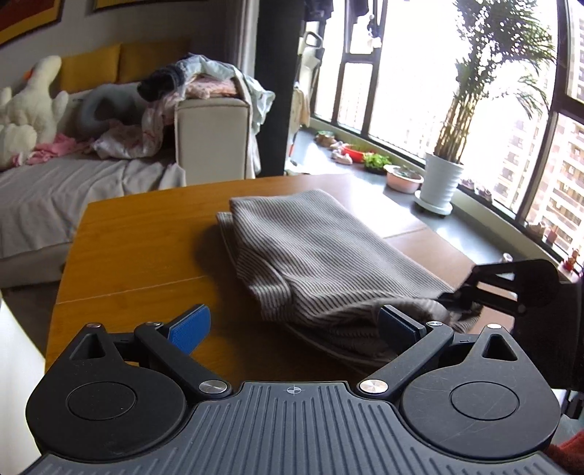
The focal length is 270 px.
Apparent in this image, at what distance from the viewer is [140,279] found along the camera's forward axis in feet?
0.924

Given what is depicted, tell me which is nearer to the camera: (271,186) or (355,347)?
(355,347)

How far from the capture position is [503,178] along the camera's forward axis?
1.583 meters

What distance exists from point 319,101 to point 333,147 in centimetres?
133.9

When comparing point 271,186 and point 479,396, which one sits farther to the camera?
point 271,186

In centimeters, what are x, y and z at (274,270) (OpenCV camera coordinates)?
(-1.7, 2.8, 26.3)

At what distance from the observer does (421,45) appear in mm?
1904

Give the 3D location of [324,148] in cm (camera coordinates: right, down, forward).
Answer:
(38.1, -108.9, 305.8)

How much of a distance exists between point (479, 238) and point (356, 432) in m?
2.031

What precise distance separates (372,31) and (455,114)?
158.6 cm

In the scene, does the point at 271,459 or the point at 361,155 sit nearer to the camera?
the point at 271,459

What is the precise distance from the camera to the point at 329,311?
8.67 inches

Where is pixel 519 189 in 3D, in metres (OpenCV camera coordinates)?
(1.678, -0.387, 1.473)

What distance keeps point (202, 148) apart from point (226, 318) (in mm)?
696

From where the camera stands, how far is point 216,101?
76.3cm

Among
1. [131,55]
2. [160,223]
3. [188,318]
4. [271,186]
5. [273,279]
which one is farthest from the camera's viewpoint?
[131,55]

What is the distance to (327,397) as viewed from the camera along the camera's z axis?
56 millimetres

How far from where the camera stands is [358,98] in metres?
2.986

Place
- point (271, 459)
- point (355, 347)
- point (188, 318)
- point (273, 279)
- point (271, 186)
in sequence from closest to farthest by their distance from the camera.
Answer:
point (271, 459) → point (188, 318) → point (355, 347) → point (273, 279) → point (271, 186)

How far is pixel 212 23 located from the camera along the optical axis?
45.94 inches

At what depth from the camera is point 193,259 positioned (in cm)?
32.5

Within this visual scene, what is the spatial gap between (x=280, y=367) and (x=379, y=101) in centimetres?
314.4

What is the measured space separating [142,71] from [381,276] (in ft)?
5.075
